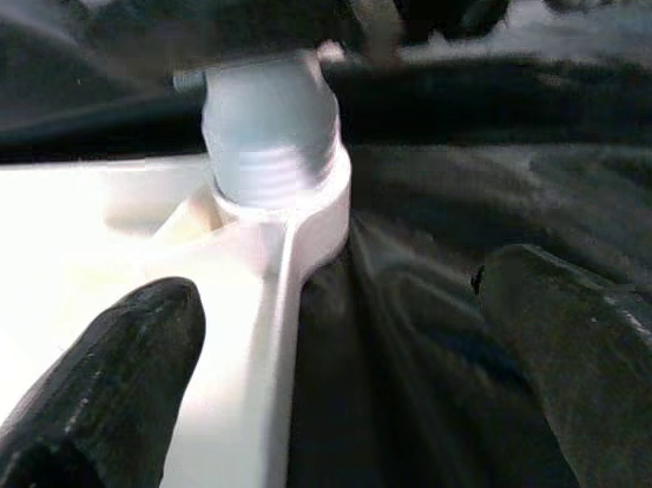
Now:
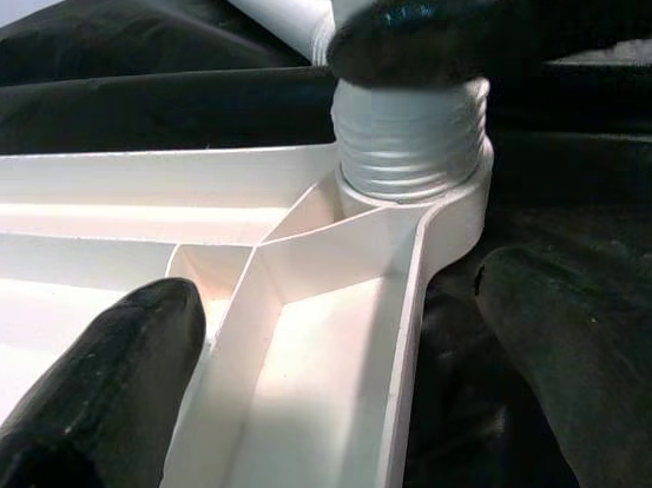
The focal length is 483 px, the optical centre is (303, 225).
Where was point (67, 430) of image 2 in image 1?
on the gripper
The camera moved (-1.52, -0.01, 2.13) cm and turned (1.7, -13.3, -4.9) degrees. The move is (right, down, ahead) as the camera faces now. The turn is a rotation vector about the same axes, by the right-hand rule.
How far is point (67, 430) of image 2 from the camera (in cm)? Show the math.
Same point in image 1: it moves with the camera, so can't triangulate
Estimated depth ≈ 5.7 cm
